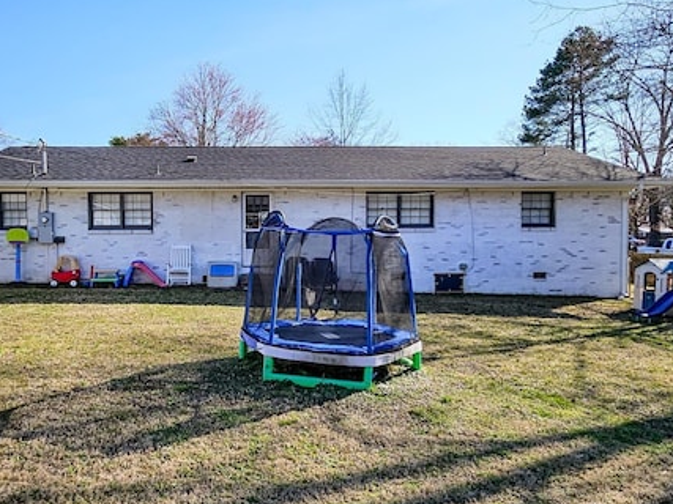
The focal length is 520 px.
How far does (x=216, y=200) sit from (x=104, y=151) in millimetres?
4227

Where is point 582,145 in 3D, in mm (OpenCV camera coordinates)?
(13012, -5723, 29572)

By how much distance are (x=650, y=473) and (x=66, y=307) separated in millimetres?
8414

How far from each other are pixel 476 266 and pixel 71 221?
30.7 feet

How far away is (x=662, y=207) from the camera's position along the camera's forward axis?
86.7 ft

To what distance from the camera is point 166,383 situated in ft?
15.0

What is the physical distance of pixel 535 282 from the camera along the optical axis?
12153mm

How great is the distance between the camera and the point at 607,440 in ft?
12.4

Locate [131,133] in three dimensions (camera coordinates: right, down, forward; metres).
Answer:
(-11.80, -6.86, 28.57)

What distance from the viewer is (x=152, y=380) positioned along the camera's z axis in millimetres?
4638

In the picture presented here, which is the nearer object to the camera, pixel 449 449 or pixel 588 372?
pixel 449 449

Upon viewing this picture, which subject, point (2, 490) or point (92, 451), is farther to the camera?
point (92, 451)

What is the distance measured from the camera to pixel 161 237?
38.5 feet

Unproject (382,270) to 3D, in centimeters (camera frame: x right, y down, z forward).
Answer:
(45, 18, 537)

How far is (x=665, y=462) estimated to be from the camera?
11.4 ft

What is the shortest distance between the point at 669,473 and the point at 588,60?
12.7 m

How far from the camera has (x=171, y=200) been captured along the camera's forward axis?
38.6ft

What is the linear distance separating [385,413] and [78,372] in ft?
9.73

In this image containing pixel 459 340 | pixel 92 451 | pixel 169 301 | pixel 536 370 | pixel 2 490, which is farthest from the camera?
pixel 169 301

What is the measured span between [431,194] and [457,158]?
2.12 metres

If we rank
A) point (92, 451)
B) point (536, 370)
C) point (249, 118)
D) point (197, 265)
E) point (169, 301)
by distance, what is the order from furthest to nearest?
1. point (249, 118)
2. point (197, 265)
3. point (169, 301)
4. point (536, 370)
5. point (92, 451)

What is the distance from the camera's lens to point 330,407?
4.22 meters

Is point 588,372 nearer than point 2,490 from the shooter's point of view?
No
